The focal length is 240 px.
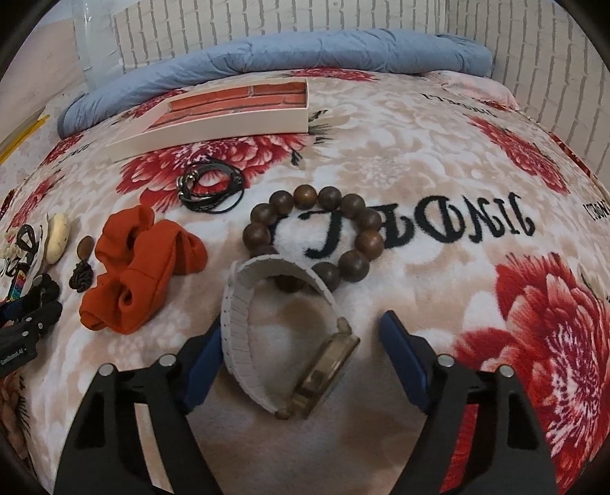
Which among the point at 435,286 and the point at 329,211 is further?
the point at 329,211

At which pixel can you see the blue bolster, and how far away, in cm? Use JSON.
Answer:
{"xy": [267, 57], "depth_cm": 59.2}

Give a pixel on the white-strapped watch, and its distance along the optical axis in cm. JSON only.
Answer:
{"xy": [282, 335], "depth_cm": 11.4}

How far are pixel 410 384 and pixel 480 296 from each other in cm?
9.0

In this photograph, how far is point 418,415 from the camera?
8.0cm

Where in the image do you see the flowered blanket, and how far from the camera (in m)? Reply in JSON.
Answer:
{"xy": [419, 126], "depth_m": 0.287}

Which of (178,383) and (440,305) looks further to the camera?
(440,305)

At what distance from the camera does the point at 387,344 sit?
0.100 metres

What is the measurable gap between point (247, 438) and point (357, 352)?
69 millimetres

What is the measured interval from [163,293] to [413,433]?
0.144 metres

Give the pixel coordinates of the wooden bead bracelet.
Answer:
(317,232)

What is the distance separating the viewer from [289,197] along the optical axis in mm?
174

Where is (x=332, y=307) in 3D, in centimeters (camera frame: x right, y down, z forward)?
(1.1, 2.4, 9.5)

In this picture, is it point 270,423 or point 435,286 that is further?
point 435,286

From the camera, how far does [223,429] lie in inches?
3.15

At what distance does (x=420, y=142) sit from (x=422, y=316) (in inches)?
9.16

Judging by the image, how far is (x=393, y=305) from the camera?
124mm

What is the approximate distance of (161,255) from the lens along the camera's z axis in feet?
0.354

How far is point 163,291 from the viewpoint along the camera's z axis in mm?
107

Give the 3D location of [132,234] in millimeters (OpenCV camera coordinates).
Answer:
(-106, -9, 115)

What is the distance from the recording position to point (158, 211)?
0.187 m
